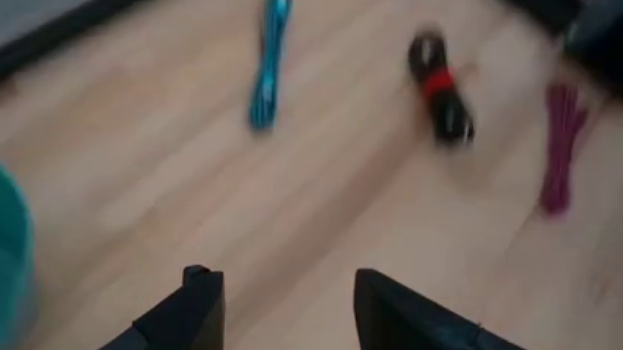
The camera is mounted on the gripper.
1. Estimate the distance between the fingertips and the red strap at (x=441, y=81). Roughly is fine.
The gap is 40 centimeters.
